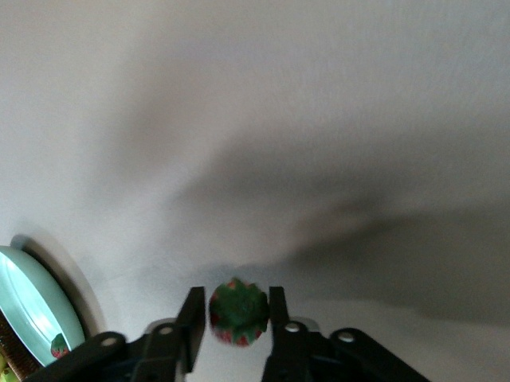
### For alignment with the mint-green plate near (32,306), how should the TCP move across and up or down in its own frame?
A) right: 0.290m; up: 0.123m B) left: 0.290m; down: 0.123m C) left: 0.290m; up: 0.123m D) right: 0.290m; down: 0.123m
B) left: 0.290m; down: 0.123m

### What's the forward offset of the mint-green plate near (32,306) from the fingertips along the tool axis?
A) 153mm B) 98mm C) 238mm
C) 238mm

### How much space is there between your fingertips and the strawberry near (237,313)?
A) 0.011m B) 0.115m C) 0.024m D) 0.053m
C) 0.024m

